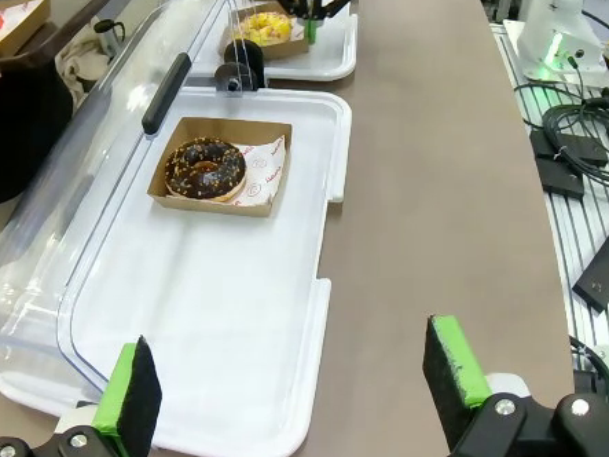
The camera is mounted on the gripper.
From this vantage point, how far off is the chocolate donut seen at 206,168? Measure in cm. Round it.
56 centimetres
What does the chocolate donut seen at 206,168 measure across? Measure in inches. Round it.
4 inches
